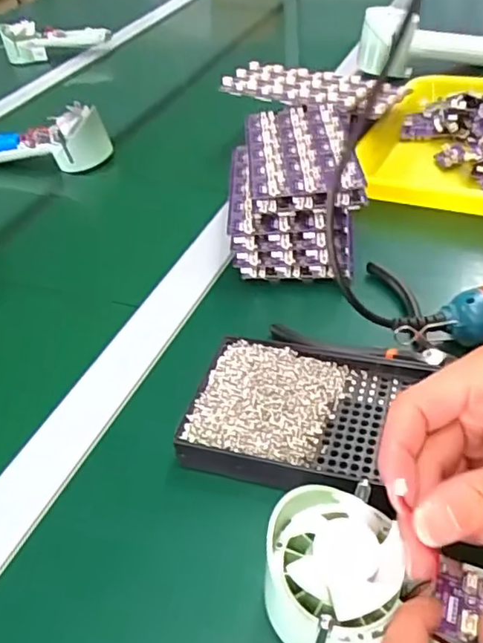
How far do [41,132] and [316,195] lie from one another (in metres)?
0.385

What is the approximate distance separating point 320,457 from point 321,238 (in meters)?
0.181

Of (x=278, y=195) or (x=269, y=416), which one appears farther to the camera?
(x=278, y=195)

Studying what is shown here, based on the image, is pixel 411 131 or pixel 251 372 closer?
pixel 251 372

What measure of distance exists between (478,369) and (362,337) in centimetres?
20.0

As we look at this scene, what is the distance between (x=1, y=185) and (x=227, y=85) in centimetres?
29.7

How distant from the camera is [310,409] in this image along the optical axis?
12.88 inches

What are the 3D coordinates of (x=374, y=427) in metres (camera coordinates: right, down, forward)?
(0.074, 0.059, 0.318)

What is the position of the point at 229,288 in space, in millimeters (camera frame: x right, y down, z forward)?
(-9, -25, 440)

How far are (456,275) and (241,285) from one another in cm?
27.4

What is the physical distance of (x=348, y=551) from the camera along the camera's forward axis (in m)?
0.230

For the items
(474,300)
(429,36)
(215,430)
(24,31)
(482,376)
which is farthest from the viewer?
(24,31)

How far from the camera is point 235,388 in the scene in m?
0.336

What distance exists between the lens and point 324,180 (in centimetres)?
42.0

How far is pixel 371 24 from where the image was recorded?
2.295 feet

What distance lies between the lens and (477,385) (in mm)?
233

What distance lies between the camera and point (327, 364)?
352 mm

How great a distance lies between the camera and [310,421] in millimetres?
322

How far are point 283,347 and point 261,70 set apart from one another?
14.69 inches

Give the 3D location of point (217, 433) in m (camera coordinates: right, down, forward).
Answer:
(-0.013, 0.062, 0.313)

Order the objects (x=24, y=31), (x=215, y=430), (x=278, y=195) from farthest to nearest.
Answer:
(x=24, y=31)
(x=278, y=195)
(x=215, y=430)

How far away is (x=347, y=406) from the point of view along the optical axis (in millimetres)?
330

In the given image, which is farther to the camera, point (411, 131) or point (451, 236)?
point (411, 131)
